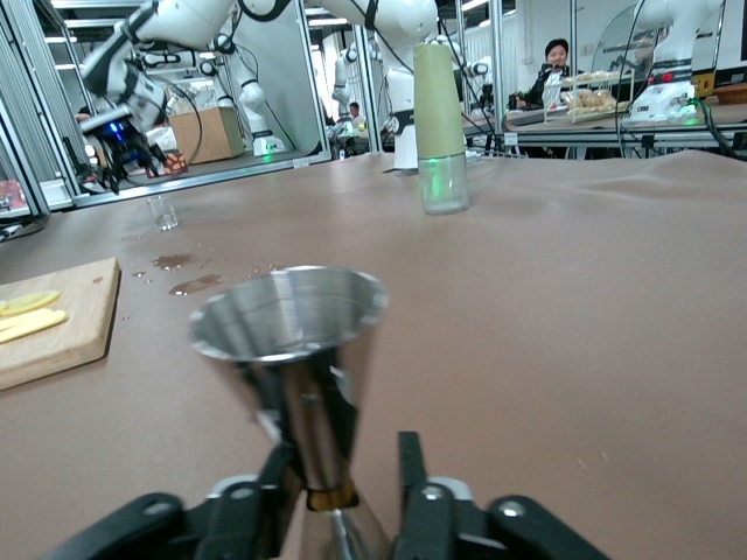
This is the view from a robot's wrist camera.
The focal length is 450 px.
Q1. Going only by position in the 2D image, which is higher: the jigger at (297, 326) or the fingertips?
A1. the jigger at (297, 326)

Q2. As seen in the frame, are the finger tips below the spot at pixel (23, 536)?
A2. no

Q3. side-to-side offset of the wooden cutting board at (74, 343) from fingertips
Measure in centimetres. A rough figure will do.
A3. left by 24 cm

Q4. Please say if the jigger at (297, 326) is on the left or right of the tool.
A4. left

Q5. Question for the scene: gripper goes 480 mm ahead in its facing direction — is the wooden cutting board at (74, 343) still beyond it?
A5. no

